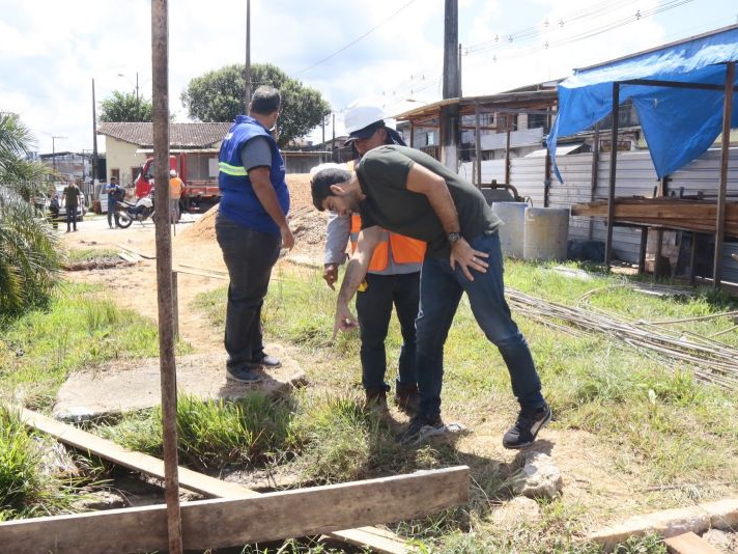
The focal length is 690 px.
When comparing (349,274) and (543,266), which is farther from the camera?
(543,266)

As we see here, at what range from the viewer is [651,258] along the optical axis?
32.9 ft

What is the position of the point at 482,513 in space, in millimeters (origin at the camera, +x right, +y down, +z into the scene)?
(458, 951, 2794)

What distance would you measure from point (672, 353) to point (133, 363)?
3715 millimetres

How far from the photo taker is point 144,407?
12.7ft

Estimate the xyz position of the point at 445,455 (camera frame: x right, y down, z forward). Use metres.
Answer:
(0.37, 0.86, 3.33)

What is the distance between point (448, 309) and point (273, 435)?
107 cm

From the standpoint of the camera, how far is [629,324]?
549 centimetres

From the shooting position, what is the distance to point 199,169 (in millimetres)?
30462

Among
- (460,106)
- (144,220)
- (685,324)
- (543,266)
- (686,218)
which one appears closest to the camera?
(685,324)

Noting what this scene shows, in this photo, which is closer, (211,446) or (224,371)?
(211,446)

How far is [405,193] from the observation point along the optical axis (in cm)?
314

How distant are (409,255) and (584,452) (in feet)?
4.31

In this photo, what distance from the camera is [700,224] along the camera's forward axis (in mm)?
7765

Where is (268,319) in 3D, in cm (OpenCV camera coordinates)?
(-91, 38, 626)

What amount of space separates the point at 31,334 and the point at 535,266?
6.37 metres

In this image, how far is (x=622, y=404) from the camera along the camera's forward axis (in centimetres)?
393

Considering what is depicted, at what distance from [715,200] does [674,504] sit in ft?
22.8

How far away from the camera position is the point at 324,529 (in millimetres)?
2642

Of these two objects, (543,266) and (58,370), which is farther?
(543,266)

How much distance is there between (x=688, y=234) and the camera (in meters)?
8.62

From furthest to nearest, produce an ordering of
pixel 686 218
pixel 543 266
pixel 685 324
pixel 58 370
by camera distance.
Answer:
pixel 543 266
pixel 686 218
pixel 685 324
pixel 58 370

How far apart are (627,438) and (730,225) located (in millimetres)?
4813
